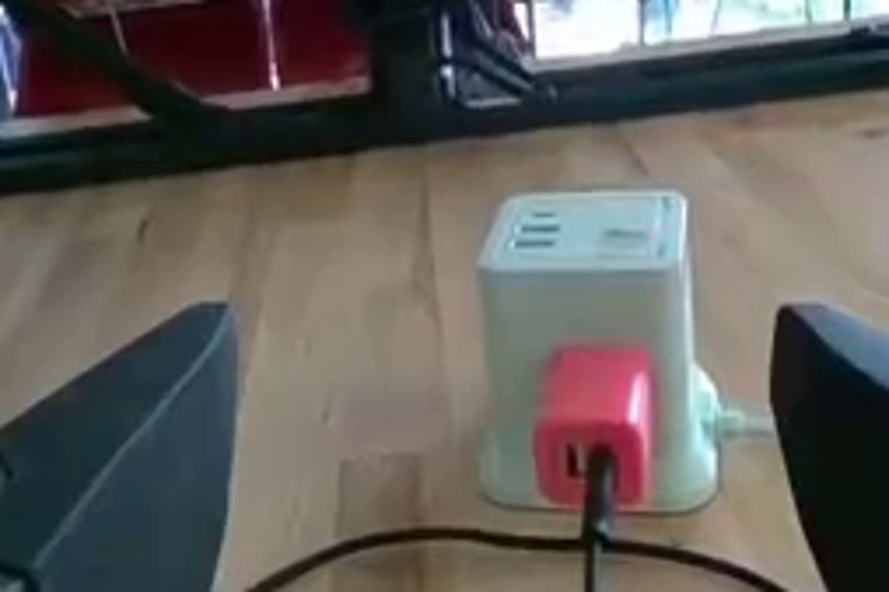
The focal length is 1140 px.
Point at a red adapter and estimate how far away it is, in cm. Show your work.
Pixel: (589, 418)
Edge pixels: (537, 429), (652, 429)
Size in the image = 652 - 537 = 115 px
True size: about 3.3 cm
Depth = focal length * true size / size in the image = 1140 * 3.3 / 115 = 32.7 cm
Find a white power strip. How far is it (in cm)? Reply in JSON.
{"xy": [582, 260], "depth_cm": 36.1}
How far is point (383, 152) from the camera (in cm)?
76.2
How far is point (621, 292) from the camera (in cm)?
35.4
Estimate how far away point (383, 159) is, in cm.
74.6
